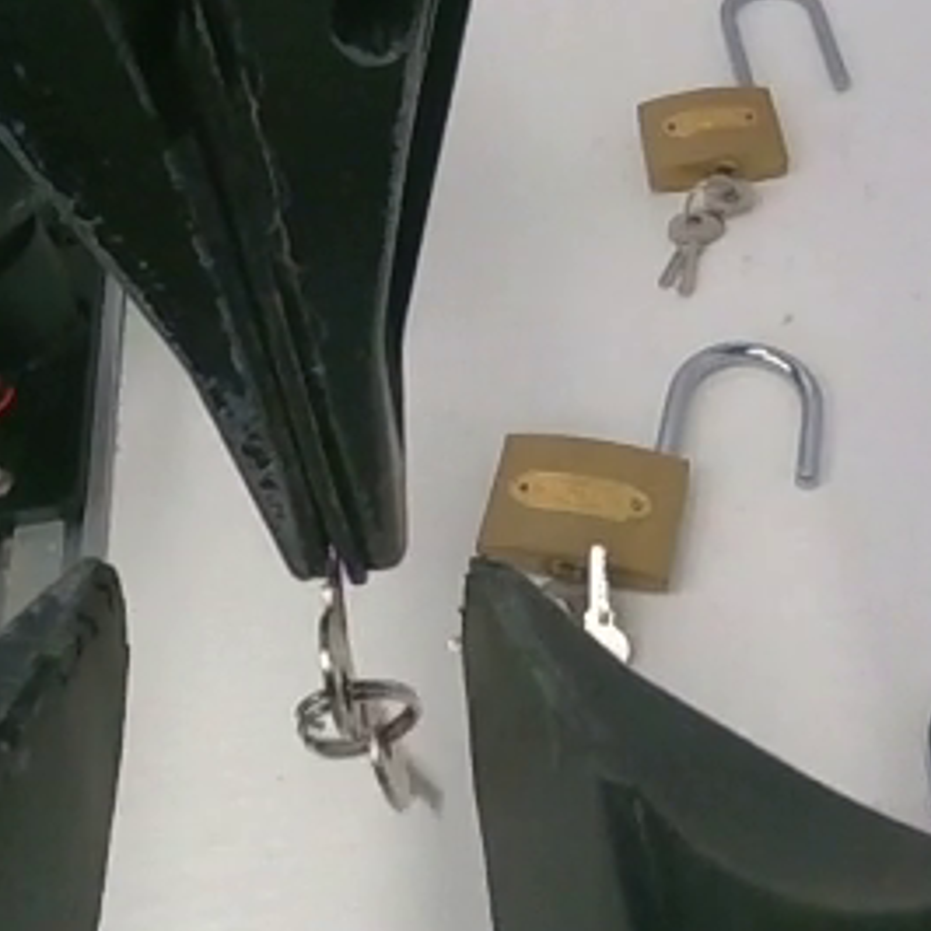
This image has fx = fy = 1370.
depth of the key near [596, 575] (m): 0.461
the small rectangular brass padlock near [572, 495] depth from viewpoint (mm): 475
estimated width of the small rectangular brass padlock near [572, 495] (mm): 64
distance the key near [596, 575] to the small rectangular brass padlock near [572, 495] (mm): 31
